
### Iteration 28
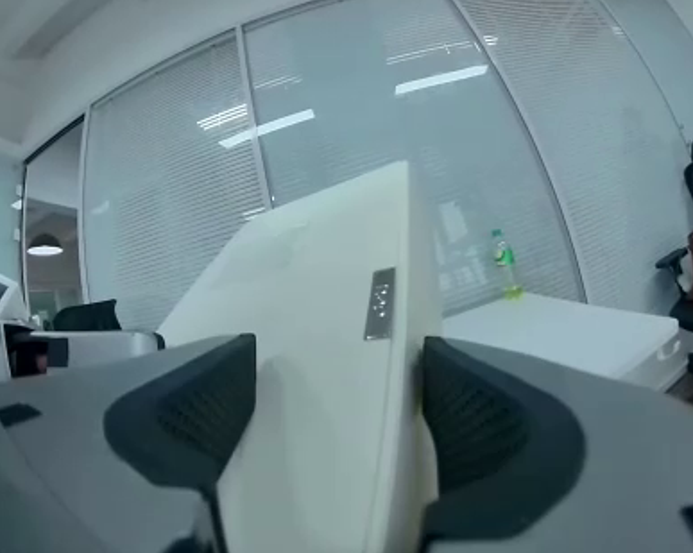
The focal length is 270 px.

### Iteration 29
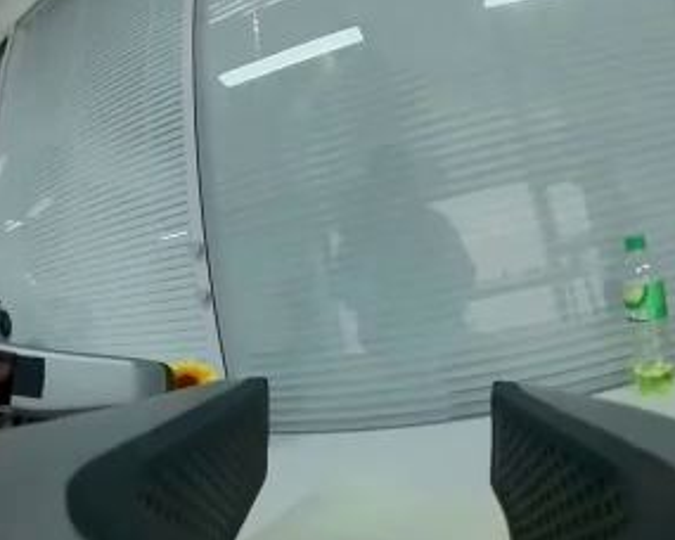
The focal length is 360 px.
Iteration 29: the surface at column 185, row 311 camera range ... 77cm
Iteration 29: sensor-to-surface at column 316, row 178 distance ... 66cm
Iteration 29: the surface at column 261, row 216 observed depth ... 70cm
